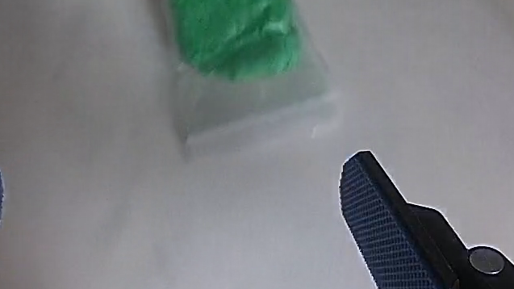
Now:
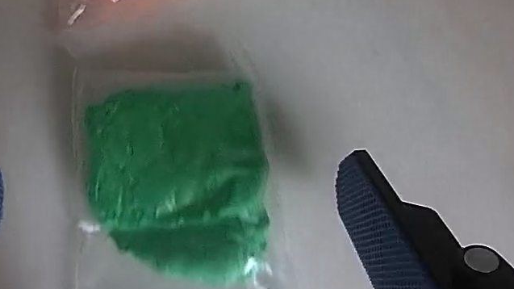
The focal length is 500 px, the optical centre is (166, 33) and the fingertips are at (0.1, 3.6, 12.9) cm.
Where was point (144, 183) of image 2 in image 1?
[214, 24]
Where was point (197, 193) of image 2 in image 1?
[248, 20]
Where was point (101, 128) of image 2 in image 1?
out of view
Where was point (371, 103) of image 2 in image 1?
out of view
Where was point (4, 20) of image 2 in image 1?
out of view
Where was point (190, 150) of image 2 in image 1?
out of view
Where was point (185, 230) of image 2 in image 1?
[245, 46]
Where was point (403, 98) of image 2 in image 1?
out of view
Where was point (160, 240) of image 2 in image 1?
[230, 58]
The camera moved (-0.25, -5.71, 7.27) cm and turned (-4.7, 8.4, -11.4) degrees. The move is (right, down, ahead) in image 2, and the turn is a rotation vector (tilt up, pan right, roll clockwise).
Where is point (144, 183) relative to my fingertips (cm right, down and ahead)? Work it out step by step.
In image 1: (214, 24)
Lens distortion: small
With the camera's turn undone = (214, 24) rotated by (4.7, -8.4, 11.4) degrees = (146, -14)
Parallax in y = -14 - 183 = -197 px
Pixels from centre = -14 - 33 = -47 px
Depth = (focal length × move down - pixels from centre × move ahead) / parallax = (500 × (-5.71) - (-47) × 7.27) / (-197) = (-2855 - (-341.69)) / (-197) = -2513.31 / (-197) = 12.8 cm
Right of the camera ≈ -0.6 cm
Down from the camera ≈ 4.0 cm
Offset = (right, down, depth) - fingertips = (-0.6, 4.0, 12.8) - (0.1, 3.6, 12.9) = (-0.7, 0.4, -0.1) cm
Between the fingers? yes
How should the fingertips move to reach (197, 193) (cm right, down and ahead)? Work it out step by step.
In image 1: (248, 20)
Lens distortion: small
With the camera's turn undone = (248, 20) rotated by (4.7, -8.4, 11.4) degrees = (180, -11)
Parallax in y = -11 - 193 = -204 px
Pixels from centre = -11 - 33 = -44 px
Depth = (focal length × move down - pixels from centre × move ahead) / parallax = (500 × (-5.71) - (-44) × 7.27) / (-204) = (-2855 - (-319.88)) / (-204) = -2535.12 / (-204) = 12.4 cm
Right of the camera ≈ 0.8 cm
Down from the camera ≈ 4.2 cm
Offset = (right, down, depth) - fingertips = (0.8, 4.2, 12.4) - (0.1, 3.6, 12.9) = (0.7, 0.6, -0.5) cm
Between the fingers? yes
